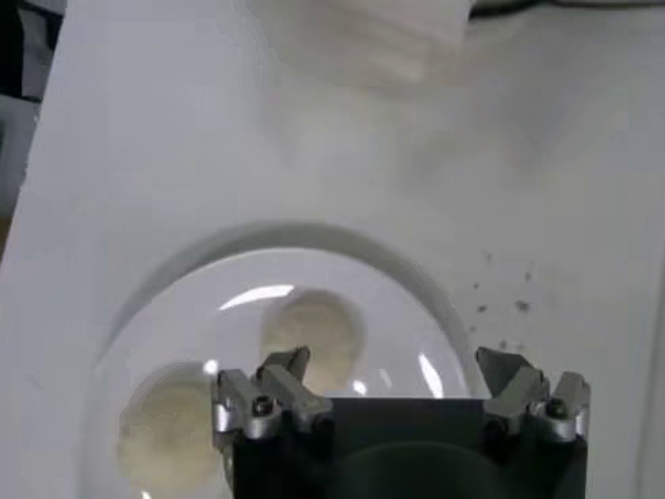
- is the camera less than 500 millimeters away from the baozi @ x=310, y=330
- Yep.
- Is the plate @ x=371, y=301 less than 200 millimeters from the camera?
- Nope.
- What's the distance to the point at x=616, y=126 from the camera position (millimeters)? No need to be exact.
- It's about 428 millimeters away.
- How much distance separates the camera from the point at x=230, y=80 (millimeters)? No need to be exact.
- Approximately 399 millimeters.
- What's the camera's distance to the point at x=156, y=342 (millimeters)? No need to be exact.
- 369 millimeters, roughly.
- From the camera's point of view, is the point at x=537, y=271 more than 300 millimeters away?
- Yep.
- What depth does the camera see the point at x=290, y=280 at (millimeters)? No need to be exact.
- It's about 379 millimeters away.
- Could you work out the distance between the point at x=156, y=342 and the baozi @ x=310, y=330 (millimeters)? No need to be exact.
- Roughly 124 millimeters in a straight line.
